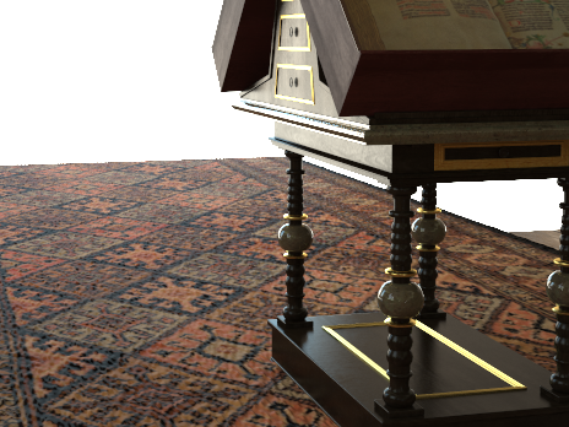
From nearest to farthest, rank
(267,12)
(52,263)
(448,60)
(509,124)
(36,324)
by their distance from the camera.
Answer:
(448,60), (509,124), (267,12), (36,324), (52,263)

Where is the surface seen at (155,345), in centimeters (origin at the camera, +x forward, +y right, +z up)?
(514, -61, -62)

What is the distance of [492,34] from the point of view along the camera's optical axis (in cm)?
335

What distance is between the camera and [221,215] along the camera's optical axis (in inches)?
347

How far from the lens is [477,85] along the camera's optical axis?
11.1 ft

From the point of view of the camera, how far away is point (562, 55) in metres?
3.36

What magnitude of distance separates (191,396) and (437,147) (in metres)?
1.54

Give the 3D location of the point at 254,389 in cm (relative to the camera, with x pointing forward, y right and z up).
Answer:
(453, -13, -72)

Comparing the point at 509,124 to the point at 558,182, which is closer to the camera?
the point at 509,124

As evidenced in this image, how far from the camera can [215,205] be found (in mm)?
9301

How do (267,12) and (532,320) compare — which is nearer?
(267,12)

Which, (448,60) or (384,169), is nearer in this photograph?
(448,60)

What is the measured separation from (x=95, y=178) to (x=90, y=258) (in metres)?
4.03

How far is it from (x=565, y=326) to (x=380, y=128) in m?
1.08

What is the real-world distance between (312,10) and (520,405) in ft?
5.05

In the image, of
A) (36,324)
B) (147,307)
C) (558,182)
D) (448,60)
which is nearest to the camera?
(448,60)

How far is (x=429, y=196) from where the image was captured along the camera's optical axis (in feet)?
16.2

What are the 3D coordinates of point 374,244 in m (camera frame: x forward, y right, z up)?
(7.64, 0.62, -0.21)

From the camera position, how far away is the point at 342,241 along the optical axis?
7.76 metres

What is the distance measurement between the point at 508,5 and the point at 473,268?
11.9 feet

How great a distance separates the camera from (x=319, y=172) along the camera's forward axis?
11556 millimetres

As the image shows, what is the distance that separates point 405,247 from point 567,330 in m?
0.69

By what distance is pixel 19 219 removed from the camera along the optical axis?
28.0 ft
